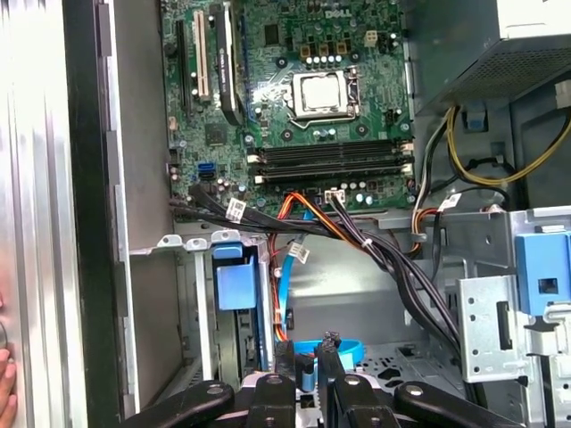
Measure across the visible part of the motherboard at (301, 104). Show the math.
Real size ≈ 24.5 cm
Edges: (166, 109), (408, 101)
Apparent size = √((408 - 166)² + (109 - 101)²) = 242 px
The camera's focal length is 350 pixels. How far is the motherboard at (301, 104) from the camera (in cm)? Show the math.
Depth = focal length × real size / apparent size = 350 × 24.5 / 242 = 35.4 cm
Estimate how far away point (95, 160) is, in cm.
19.7
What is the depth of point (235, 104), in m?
0.296
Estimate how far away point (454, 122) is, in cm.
33.8
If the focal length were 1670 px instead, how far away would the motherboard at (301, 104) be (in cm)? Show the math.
Depth = focal length × real size / apparent size = 1670 × 24.5 / 242 = 169.1 cm
